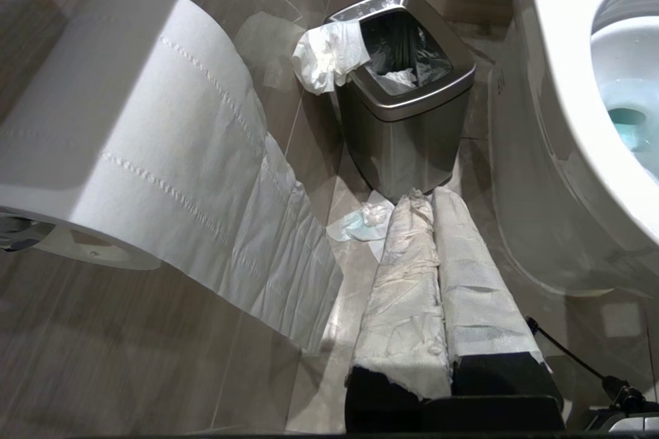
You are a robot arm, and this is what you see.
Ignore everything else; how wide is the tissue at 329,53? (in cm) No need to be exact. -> 11
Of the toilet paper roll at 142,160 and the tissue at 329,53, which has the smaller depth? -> toilet paper roll
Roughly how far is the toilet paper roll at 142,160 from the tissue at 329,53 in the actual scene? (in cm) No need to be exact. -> 49
